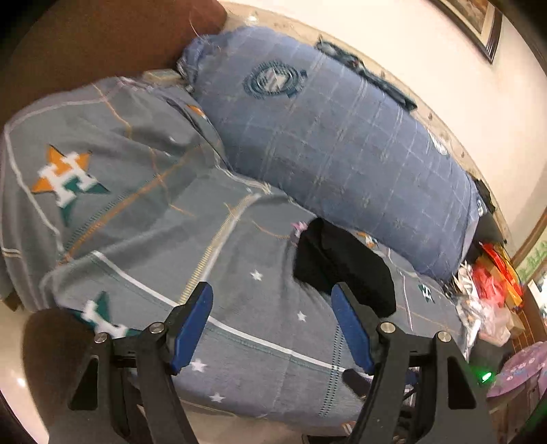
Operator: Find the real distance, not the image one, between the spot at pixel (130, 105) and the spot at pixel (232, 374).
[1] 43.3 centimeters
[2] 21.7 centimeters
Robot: 1
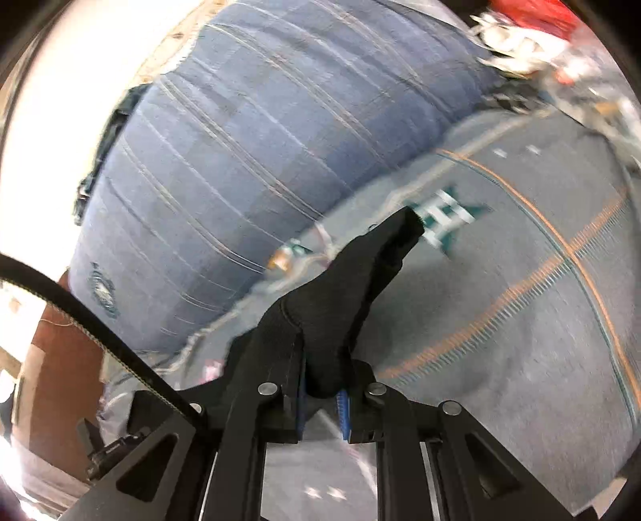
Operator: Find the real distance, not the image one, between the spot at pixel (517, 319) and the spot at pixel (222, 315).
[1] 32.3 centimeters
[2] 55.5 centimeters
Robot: 2
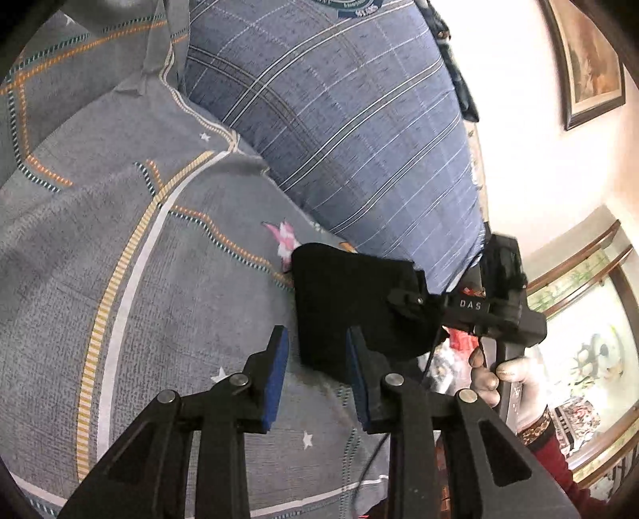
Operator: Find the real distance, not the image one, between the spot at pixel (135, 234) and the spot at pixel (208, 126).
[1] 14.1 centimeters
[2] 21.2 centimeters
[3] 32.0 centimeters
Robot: 2
